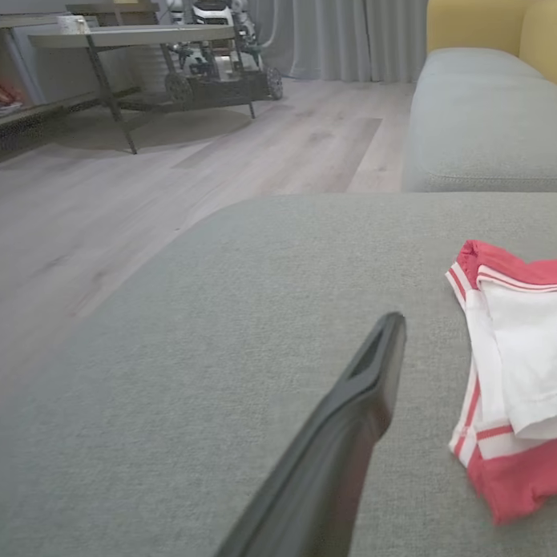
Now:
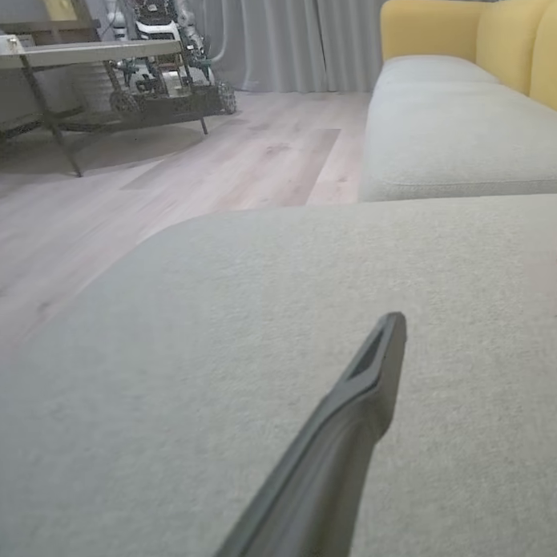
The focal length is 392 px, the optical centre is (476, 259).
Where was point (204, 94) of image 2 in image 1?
[253, 80]
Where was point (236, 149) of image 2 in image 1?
[281, 134]
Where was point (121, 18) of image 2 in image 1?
[179, 3]
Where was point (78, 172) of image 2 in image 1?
[133, 149]
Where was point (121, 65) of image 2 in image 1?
[177, 48]
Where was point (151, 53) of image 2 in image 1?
[206, 37]
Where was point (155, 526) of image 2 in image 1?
[225, 488]
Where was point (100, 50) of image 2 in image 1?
[158, 33]
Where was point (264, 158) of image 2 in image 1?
[307, 144]
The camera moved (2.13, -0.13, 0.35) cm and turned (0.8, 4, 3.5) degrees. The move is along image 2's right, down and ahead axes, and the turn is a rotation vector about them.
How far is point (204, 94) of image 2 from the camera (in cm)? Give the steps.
Same point in image 1: (253, 80)
Lens distortion: too large to triangulate
Depth ~ 229.5 cm
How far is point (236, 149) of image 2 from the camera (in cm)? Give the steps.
Same point in image 1: (281, 134)
Lens distortion: small
Corrected for the turn = (281, 134) rotated by (-0.8, -4, -3.5) degrees = (239, 149)
Parallax in x = 239 - 236 = 3 px, too small to triangulate
Depth ~ 186.9 cm
